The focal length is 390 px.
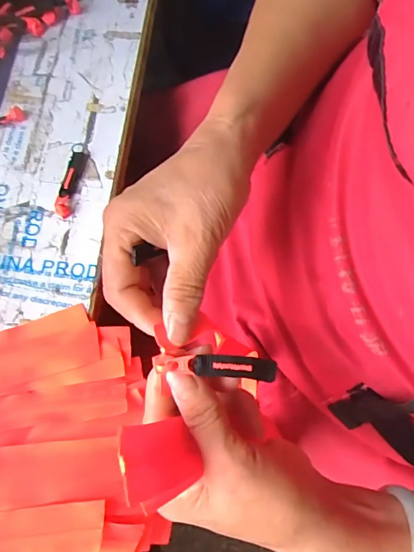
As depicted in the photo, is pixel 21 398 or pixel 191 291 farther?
pixel 21 398

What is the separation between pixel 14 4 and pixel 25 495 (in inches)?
17.99

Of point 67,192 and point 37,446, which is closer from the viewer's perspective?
point 37,446

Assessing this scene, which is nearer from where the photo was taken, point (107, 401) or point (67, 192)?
point (107, 401)

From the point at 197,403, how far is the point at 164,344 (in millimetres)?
37

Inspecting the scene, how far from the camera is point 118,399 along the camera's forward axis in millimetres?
297

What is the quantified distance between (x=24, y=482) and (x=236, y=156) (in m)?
0.25

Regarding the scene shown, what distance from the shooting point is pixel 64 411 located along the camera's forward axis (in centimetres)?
28.4

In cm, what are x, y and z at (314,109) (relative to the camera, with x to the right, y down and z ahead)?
(8.1, -12.5, 29.0)

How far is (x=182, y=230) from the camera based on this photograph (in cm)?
21.0

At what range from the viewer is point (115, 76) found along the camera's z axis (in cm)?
39.6

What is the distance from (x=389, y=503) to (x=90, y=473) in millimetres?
196

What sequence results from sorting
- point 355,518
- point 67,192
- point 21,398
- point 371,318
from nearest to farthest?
point 355,518 → point 371,318 → point 21,398 → point 67,192

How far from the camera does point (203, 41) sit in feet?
2.24

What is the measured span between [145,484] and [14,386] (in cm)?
17.0

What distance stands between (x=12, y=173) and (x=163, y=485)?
31.0 cm

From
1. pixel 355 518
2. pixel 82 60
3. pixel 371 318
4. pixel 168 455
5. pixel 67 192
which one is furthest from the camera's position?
pixel 82 60

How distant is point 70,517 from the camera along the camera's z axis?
26.1 centimetres

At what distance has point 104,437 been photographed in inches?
11.00

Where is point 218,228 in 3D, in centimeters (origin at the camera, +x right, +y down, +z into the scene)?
(0.6, -2.6, 21.0)

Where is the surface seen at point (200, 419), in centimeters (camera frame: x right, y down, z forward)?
(-0.3, 7.6, 20.4)

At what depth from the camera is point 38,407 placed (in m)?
0.29

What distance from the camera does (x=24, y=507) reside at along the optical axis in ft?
0.83
